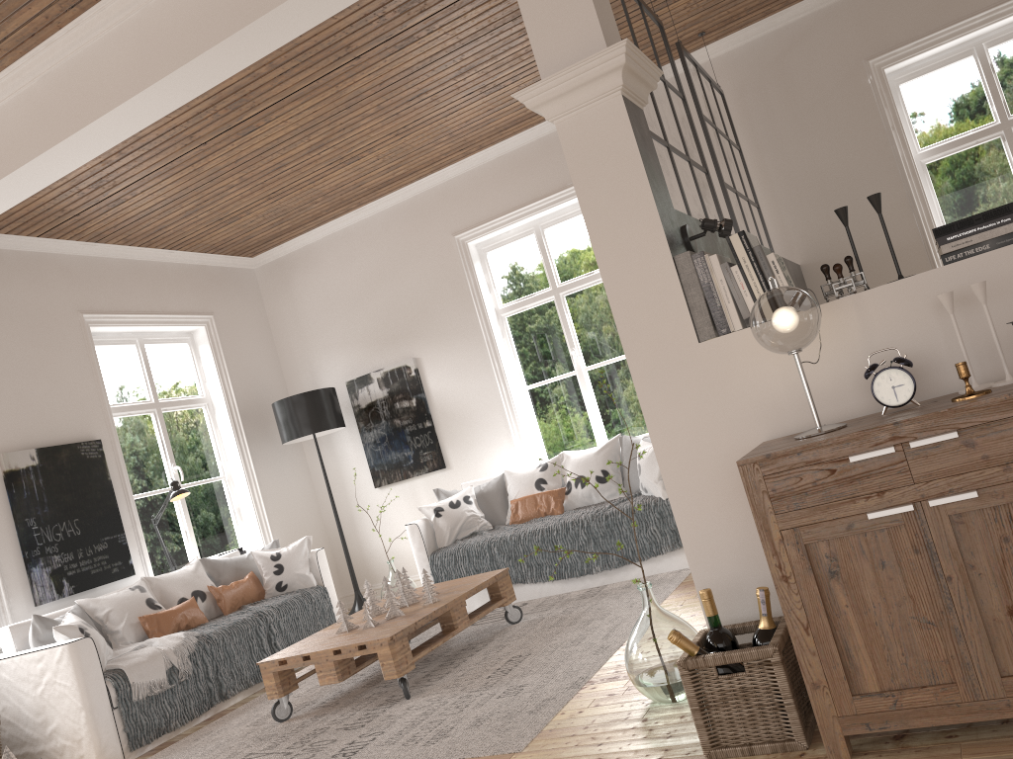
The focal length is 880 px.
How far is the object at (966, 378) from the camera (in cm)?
207.8
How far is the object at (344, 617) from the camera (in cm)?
426.6
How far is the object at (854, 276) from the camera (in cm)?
251.0
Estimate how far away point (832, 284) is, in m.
2.539
